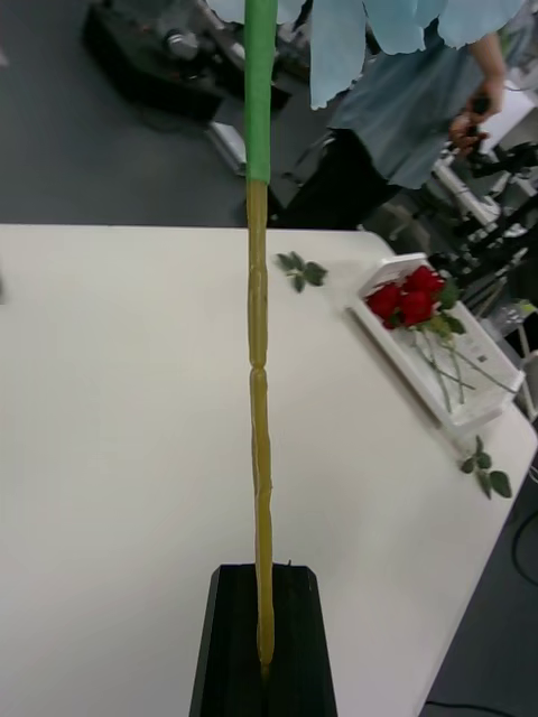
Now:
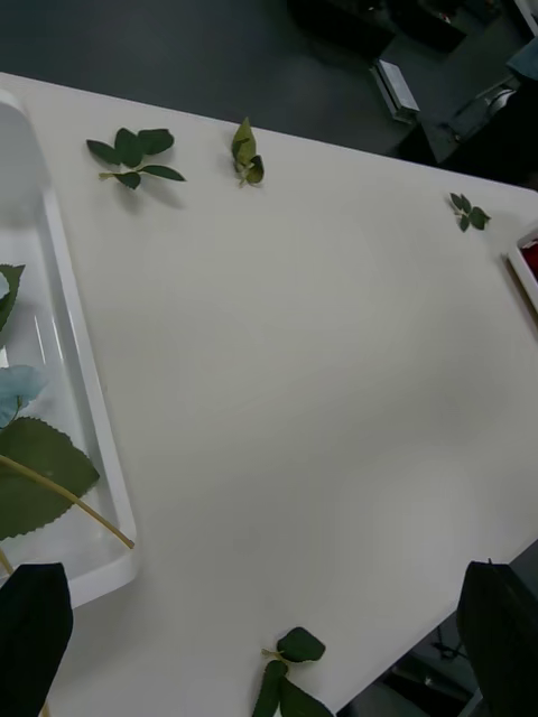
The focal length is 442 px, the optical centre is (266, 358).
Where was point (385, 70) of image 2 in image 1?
[220, 130]
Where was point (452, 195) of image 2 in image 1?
[280, 256]
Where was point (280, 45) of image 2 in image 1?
[105, 117]
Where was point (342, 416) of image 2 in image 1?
[155, 604]
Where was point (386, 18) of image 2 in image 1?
[210, 84]
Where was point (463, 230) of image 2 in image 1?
[299, 291]
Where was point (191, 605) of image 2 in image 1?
out of view
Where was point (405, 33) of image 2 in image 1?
[234, 96]
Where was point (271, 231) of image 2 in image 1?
[25, 361]
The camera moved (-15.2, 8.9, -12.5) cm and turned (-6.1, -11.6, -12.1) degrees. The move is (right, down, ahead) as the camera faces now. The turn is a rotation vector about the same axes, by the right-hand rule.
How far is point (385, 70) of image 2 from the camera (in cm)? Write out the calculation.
Same point in image 1: (220, 130)
Lens distortion: too large to triangulate
Depth ≈ 273.1 cm
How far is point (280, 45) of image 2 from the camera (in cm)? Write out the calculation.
Same point in image 1: (105, 117)
Lens distortion: too large to triangulate
Depth ≈ 232.7 cm
